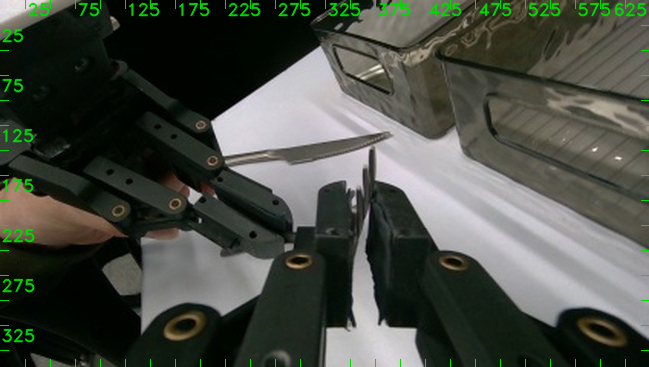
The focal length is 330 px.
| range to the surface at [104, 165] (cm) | 15 |
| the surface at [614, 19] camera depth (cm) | 24 |
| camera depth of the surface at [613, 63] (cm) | 22 |
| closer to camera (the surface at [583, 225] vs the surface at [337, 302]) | surface at [337, 302] |
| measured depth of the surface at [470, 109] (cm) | 18 |
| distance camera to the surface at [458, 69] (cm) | 17 |
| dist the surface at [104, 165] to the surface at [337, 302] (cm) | 13 |
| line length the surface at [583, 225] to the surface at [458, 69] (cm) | 10 |
